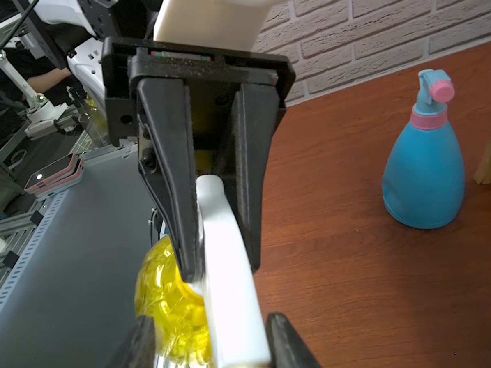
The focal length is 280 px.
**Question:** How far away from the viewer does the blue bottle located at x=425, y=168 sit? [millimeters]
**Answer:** It's roughly 312 millimeters from the lens.

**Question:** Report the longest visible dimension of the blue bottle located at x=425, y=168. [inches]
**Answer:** Somewhere around 7.3 inches.

